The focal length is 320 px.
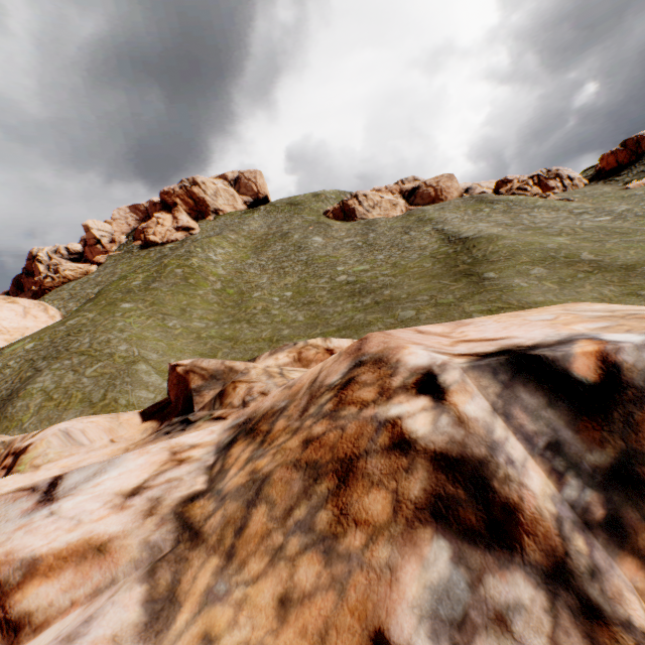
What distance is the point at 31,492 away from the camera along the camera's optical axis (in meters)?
3.84

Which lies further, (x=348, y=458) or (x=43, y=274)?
(x=43, y=274)

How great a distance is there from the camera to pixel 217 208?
7650cm

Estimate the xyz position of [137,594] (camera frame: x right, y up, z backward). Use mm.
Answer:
(-1519, -2230, -2648)

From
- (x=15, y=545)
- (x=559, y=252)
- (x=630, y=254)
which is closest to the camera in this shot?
(x=15, y=545)

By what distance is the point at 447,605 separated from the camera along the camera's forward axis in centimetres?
184

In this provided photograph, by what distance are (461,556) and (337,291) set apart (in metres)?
28.4

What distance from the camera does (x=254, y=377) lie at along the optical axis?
1233 cm

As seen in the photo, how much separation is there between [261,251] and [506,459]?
1896 inches

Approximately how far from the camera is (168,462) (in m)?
4.25

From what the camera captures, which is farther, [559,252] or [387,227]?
[387,227]

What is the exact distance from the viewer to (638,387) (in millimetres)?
2771

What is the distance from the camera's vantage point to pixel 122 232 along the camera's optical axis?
76562mm

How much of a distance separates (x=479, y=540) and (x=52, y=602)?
3638mm

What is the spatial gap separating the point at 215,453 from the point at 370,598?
3.00 metres

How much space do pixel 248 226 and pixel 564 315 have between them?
214 feet

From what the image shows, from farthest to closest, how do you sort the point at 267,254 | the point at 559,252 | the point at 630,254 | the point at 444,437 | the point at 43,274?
1. the point at 43,274
2. the point at 267,254
3. the point at 559,252
4. the point at 630,254
5. the point at 444,437

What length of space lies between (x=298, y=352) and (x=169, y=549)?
1231 centimetres

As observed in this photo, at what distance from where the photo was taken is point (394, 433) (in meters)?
2.79

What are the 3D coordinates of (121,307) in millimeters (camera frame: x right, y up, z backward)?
(-17544, 1275, -28141)

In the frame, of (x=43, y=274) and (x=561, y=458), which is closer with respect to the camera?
(x=561, y=458)

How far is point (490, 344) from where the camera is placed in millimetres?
3773

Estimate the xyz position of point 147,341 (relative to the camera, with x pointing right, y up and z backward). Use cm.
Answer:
(-1195, -127, -2205)
